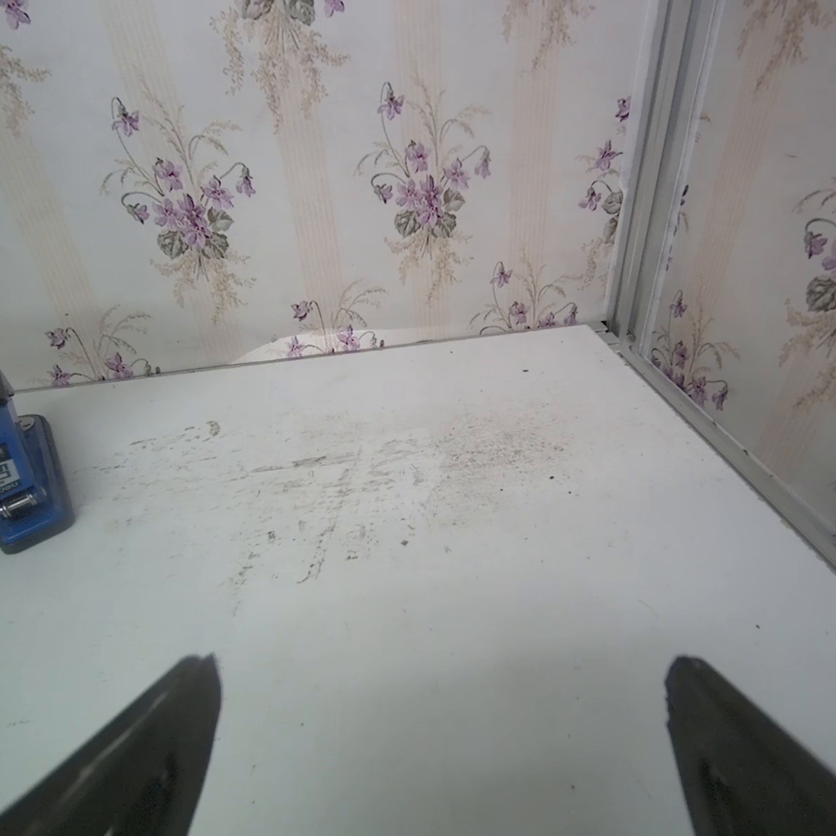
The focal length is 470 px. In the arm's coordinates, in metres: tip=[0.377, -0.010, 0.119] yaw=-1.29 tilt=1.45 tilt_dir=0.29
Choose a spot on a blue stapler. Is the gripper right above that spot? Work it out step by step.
Blue stapler: at (16, 471)
Going straight down, the gripper lands: below the image
Offset right in the image: about -0.251 m
Offset up in the image: about 0.160 m
Image right, in the arm's axes = (cos(yaw), sin(yaw)) = (cos(-1.29), sin(-1.29)) = (0.277, -0.961)
Image up, in the arm's axes = (-sin(yaw), cos(yaw)) = (0.961, 0.277)
Move = offset right * image right + offset up * image up = -0.251 * (0.277, -0.961) + 0.160 * (0.961, 0.277) = (0.084, 0.286) m
New position = tip + move = (0.377, -0.010) + (0.084, 0.286) = (0.461, 0.276) m
Distance to move = sqrt(0.084^2 + 0.286^2) = 0.298 m
Lined up (within 0.02 m)? 0.298 >= 0.02, so no
